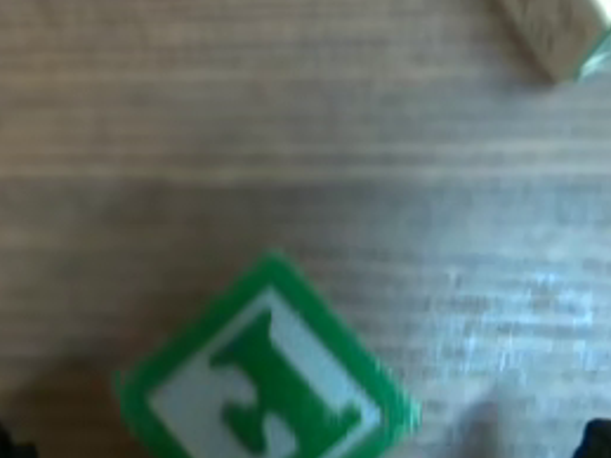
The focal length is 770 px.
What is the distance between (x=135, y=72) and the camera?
0.471ft

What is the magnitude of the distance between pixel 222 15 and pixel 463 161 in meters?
0.053

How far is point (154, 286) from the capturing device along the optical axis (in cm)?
13.6

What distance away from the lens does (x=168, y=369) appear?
4.05 inches

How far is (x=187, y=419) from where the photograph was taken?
0.333 feet

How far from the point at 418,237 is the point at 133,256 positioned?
2.00 inches

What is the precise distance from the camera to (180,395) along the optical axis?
10.2cm

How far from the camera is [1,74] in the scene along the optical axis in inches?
5.70

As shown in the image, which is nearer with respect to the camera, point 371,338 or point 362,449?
point 362,449

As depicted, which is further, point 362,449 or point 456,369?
point 456,369

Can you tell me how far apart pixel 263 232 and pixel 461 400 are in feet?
0.145

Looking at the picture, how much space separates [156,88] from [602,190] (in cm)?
8.2

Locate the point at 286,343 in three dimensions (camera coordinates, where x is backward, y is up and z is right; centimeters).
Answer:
(-10.3, -1.5, -0.3)

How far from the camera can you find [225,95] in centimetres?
14.2

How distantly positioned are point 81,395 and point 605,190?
9.8 centimetres

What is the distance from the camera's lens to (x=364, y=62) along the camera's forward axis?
0.142 m

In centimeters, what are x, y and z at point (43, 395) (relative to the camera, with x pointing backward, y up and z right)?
(-13.4, -2.9, -4.6)

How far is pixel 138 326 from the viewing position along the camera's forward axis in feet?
0.443

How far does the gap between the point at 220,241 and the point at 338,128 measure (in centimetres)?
3.0

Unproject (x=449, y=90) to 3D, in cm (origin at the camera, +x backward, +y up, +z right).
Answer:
(-14.0, 2.5, 2.6)
